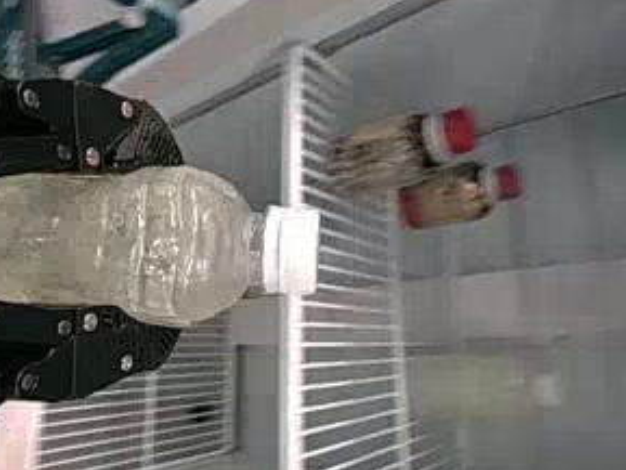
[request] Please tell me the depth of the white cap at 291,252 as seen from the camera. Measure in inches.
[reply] The depth is 6.1 inches.
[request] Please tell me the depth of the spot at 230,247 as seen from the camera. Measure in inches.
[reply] The depth is 5.9 inches.
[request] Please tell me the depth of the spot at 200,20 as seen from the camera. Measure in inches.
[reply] The depth is 17.3 inches.
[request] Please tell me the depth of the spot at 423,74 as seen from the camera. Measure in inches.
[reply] The depth is 20.2 inches.
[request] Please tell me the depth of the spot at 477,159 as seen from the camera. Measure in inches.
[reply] The depth is 26.3 inches.
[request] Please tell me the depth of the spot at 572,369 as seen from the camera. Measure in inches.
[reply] The depth is 21.7 inches.
